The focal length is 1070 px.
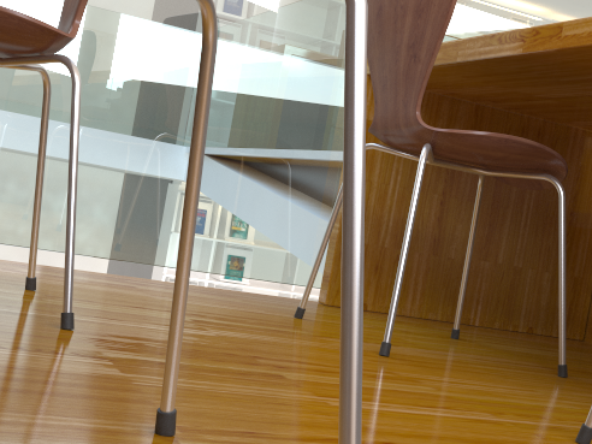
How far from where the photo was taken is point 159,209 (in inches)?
95.1

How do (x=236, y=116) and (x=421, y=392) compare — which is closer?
(x=421, y=392)

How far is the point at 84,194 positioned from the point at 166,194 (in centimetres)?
18

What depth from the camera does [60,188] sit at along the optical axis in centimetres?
232

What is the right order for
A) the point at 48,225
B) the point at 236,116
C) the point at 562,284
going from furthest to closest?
the point at 236,116 → the point at 48,225 → the point at 562,284

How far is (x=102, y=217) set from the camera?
2.36 meters

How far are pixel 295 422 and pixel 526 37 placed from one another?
1047mm

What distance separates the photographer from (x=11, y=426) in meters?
0.88

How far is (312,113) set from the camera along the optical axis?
2549 mm

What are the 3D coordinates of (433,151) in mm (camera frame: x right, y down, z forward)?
(248, -128, 1914)

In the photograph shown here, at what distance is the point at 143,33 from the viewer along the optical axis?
2367 mm

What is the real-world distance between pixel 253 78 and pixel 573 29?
92cm

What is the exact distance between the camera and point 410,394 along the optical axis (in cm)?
139

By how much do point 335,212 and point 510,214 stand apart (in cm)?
76

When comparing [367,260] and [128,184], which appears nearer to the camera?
[128,184]

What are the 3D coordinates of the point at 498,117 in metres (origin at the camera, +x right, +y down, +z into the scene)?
(0.51, -0.27, 2.67)

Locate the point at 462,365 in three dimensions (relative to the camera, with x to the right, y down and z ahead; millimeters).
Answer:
(285, 245, 1805)

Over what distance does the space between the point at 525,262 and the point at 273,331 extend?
3.59ft

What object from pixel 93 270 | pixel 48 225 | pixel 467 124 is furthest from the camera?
pixel 93 270

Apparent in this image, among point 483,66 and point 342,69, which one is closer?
point 483,66

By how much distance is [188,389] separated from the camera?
1.17m

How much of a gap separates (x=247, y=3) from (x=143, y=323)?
1.04 metres

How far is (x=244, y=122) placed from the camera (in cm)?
248
